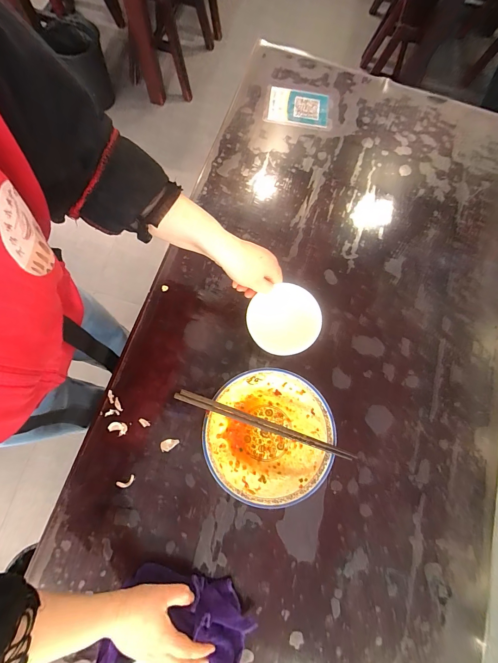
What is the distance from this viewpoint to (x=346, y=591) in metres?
0.44

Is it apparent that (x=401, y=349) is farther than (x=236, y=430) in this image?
Yes

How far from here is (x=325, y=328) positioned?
0.54 metres

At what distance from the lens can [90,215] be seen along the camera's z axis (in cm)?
32.8

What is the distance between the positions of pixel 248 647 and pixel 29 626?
0.29 meters

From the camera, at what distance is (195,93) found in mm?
1636

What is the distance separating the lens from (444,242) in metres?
0.59

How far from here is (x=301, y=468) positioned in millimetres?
466

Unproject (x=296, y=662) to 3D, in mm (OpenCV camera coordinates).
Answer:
(68, 475, 422)

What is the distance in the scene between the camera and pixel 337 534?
1.518 ft

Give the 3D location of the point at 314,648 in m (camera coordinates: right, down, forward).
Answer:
(0.095, 0.459, 0.426)

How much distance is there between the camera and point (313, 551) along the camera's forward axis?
17.96 inches

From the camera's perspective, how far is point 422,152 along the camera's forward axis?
638 millimetres

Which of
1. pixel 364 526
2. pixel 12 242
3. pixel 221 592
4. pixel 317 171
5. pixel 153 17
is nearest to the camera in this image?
pixel 12 242

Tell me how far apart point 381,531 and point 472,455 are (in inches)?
8.31

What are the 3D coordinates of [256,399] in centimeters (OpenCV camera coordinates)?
(1.3, 11.5, 49.7)

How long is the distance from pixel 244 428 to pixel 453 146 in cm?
73.7

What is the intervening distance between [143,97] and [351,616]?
2.21 metres

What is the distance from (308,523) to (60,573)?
37.4cm

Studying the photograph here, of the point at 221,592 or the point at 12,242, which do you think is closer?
the point at 12,242

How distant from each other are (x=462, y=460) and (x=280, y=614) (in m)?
0.39

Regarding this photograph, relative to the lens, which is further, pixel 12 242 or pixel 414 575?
pixel 414 575

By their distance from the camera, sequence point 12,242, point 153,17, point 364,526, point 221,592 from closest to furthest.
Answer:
point 12,242 < point 221,592 < point 364,526 < point 153,17
